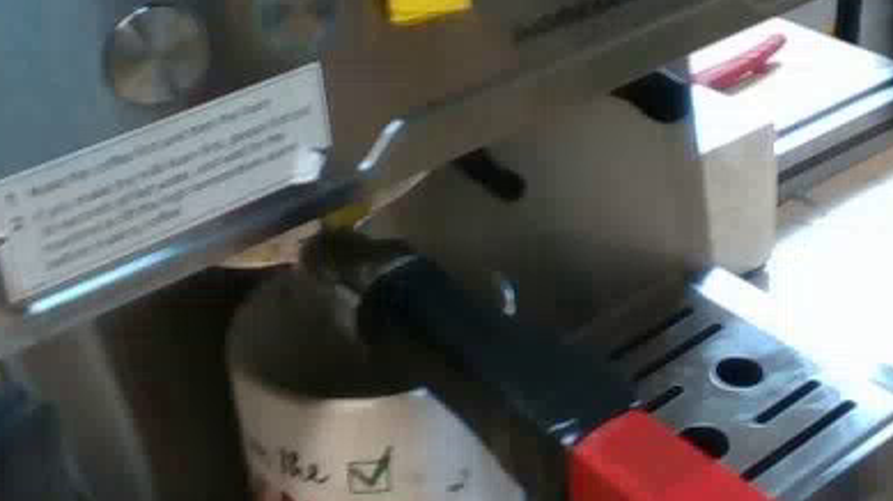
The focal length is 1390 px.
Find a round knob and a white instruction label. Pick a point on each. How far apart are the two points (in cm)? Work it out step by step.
Round knob: at (157, 54), depth ≈ 25.2 cm
White instruction label: at (131, 191), depth ≈ 25.9 cm
Offset across the image ≈ 2.6 cm
Depth offset = 25.9 - 25.2 = 0.7 cm
Total distance = sqrt(offset across the image^2 + depth offset^2) = sqrt(2.6^2 + 0.7^2) = 2.7 cm
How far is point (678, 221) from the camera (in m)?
0.544
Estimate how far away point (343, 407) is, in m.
0.354
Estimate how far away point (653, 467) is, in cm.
26.2
